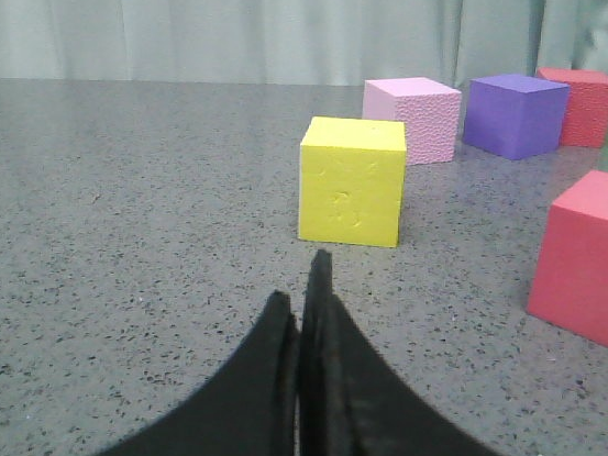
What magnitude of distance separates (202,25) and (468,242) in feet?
1.691

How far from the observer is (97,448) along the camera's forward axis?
19.1cm

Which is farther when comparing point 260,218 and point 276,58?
point 276,58

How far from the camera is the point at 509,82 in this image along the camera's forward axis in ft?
1.551

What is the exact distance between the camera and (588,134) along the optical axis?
19.58 inches

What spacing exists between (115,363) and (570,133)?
0.447 meters

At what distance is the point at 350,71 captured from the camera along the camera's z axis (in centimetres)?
72.9

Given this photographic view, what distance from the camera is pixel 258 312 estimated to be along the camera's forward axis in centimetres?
26.3

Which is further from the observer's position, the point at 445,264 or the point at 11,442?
the point at 445,264

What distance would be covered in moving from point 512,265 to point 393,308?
0.086 metres

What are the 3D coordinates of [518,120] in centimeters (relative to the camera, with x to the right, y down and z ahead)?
(18.0, -9.1, 45.1)

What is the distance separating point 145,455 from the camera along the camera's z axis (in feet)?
0.199

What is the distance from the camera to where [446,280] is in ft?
0.958

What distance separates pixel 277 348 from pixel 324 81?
0.679 meters

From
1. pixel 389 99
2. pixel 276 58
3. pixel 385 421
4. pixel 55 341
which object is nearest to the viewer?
pixel 385 421

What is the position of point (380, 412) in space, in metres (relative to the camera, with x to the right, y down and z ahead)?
(0.010, 0.025, 0.074)

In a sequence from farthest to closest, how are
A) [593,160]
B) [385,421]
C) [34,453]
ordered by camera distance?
1. [593,160]
2. [34,453]
3. [385,421]

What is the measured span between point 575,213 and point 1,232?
317 mm

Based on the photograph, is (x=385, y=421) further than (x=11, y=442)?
No

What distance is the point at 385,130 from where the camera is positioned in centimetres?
32.9

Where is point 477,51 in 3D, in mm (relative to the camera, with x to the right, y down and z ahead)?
(232, -236, 712)

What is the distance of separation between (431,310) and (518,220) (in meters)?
0.131

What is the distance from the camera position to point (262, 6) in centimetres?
69.3
